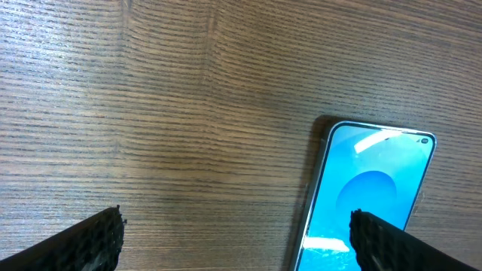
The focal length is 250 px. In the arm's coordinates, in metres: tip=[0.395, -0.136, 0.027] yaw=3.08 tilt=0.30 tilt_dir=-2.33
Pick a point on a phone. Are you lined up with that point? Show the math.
Phone: at (375, 156)
Where the gripper would land: (226, 182)
Error right in the picture ~ 0.084 m
Error up in the picture ~ 0.013 m
Picture right, in the arm's axes = (cos(yaw), sin(yaw)) = (cos(3.08), sin(3.08)) = (-0.998, 0.062)
Picture up, in the arm's axes = (-sin(yaw), cos(yaw)) = (-0.062, -0.998)
Move = error right * picture right + error up * picture up = 0.084 * (-0.998, 0.062) + 0.013 * (-0.062, -0.998) = (-0.085, -0.008) m
New position = tip + move = (0.395, -0.136) + (-0.085, -0.008) = (0.310, -0.144) m
Distance to move = sqrt((-0.085)**2 + (-0.008)**2) = 0.085 m
Lined up (within 0.02 m)? 0.085 >= 0.02, so no
